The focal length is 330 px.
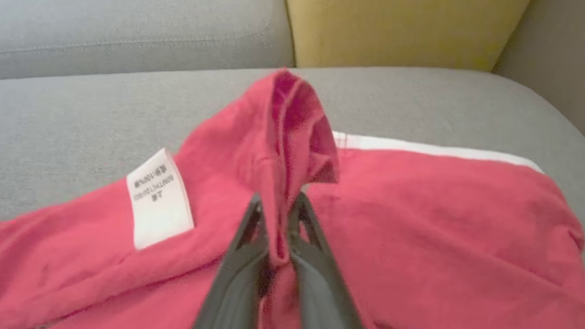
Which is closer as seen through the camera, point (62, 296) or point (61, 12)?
point (62, 296)

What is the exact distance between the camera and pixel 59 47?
1.566 feet

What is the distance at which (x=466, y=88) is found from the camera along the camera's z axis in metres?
0.390

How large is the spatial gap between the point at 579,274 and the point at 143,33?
553 millimetres

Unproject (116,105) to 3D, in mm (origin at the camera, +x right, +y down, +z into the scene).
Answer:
(-175, -59, 325)

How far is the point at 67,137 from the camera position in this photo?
288 mm

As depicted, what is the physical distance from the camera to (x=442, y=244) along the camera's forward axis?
179 millimetres

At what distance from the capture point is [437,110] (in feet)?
1.148

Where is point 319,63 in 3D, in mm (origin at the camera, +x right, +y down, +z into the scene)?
(40, -152, 508)

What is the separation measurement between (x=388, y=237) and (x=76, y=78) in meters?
0.383

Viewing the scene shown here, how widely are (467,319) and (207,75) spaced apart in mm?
334

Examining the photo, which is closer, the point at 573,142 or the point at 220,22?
the point at 573,142

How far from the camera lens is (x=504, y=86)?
401mm

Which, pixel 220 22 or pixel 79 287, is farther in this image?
pixel 220 22

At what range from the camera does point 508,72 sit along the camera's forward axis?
0.513m

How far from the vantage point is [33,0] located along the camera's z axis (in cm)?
51.7

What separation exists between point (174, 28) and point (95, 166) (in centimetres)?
31.2
